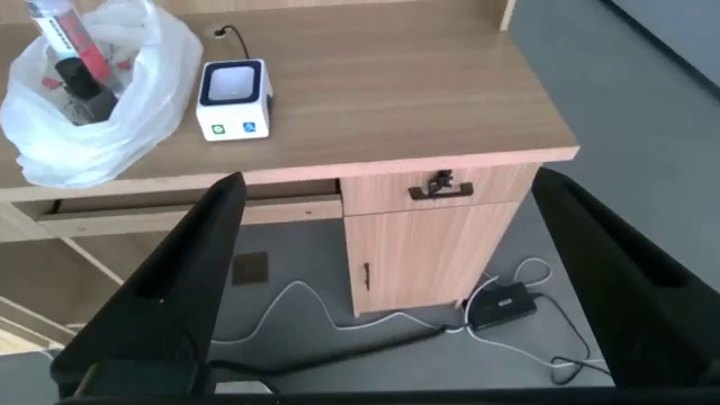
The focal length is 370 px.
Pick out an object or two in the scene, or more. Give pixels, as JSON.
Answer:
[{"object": "power strip", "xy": [507, 304]}, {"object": "scanner", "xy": [234, 98]}]

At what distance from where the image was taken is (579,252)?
0.098 meters

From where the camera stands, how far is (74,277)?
2.931 feet

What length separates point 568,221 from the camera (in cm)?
10.2

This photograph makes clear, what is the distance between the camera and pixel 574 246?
3.91 inches

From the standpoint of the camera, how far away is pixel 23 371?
0.867 meters
